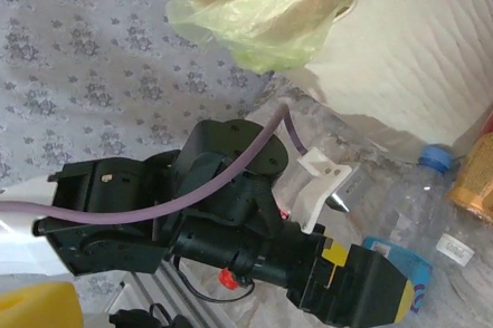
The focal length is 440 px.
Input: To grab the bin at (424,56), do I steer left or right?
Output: Pretty sure it's right.
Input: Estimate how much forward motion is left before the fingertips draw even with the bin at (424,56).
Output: 0.285 metres or so.
